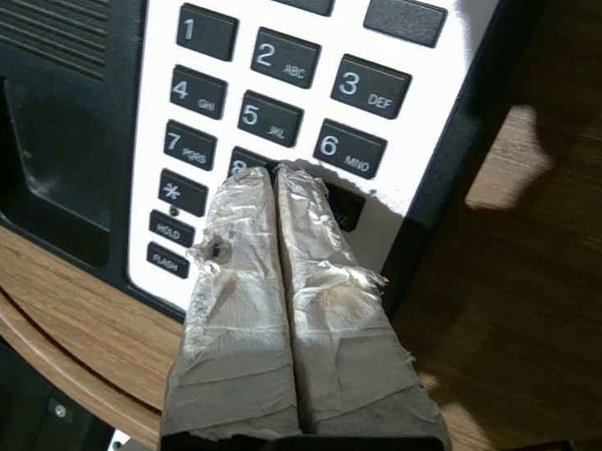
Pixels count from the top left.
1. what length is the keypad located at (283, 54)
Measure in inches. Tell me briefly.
From one end to the other, the keypad located at (283, 54) is roughly 0.6 inches.
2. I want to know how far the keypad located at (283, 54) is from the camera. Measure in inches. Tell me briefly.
Seen from the camera, the keypad located at (283, 54) lies at a depth of 4.7 inches.
